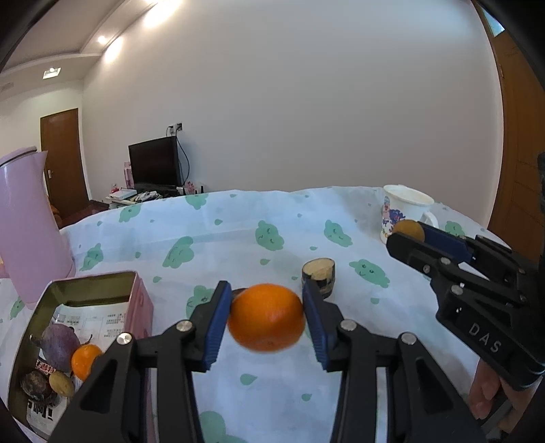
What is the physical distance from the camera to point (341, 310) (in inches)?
8.12

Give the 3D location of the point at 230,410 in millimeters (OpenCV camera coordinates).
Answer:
(-27, 133, 112)

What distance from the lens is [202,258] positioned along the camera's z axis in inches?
11.65

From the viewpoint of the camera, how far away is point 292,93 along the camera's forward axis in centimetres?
108.2

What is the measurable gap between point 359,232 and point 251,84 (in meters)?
1.302

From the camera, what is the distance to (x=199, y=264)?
0.283 meters

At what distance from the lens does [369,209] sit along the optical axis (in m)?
0.394

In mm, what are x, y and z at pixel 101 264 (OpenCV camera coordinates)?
(-280, 52, 268)

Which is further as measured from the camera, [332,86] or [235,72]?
[235,72]

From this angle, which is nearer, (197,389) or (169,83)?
(197,389)

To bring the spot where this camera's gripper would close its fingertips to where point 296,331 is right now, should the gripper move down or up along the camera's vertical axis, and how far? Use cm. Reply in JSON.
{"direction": "down", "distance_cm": 1.9}

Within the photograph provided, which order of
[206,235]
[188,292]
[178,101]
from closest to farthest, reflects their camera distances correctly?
[188,292] → [206,235] → [178,101]

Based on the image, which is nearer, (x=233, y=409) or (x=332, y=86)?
(x=233, y=409)

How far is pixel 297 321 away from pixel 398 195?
11.27 inches

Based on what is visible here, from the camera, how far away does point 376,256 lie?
29.9cm

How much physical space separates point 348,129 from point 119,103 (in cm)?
261.1

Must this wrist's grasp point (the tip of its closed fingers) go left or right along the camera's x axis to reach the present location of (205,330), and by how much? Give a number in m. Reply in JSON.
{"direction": "left", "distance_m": 0.025}

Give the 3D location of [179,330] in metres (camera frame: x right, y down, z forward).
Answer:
(-0.036, 0.039, 0.073)

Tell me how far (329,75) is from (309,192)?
1.057 meters

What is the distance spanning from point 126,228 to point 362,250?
1.328ft

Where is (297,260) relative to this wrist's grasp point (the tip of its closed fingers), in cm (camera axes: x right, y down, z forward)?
(4.5, 0.4, 16.6)

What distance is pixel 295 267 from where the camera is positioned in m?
0.281

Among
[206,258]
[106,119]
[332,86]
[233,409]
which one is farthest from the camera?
[106,119]

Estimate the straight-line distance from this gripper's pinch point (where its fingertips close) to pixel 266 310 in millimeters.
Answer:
28

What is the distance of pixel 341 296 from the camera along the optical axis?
0.739 feet

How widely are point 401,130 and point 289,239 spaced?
1.109 metres

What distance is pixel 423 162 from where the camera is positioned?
92.0cm
